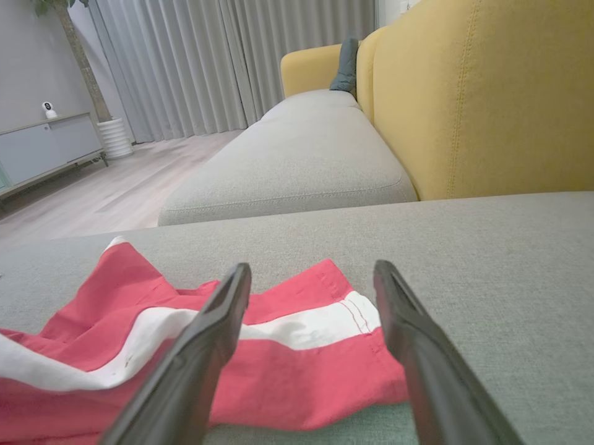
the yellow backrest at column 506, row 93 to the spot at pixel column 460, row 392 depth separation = 38.0 centimeters
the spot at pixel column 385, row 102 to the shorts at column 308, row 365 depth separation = 90.3 centimeters
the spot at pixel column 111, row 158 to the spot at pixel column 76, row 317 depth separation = 302.3 centimeters
